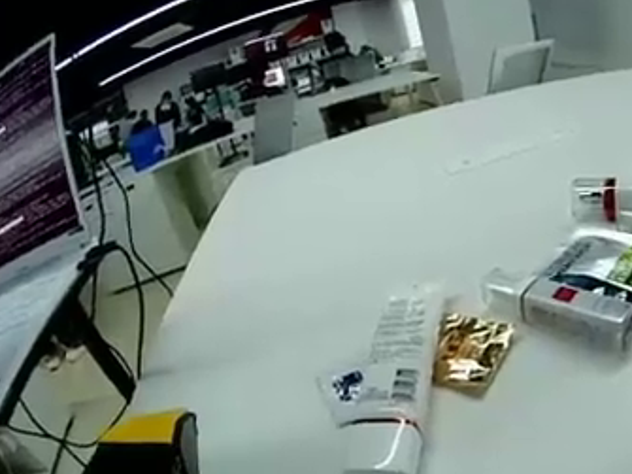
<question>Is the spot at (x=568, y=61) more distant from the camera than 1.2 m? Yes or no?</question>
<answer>yes</answer>
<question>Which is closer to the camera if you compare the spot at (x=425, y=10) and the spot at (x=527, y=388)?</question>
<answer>spot at (x=527, y=388)</answer>
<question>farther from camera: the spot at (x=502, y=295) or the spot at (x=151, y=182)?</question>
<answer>spot at (x=151, y=182)</answer>
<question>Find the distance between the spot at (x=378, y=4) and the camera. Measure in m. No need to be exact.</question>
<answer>5.3</answer>
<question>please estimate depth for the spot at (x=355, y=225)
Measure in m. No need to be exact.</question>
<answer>0.5</answer>
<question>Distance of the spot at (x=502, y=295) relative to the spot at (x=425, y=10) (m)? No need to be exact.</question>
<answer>3.1</answer>
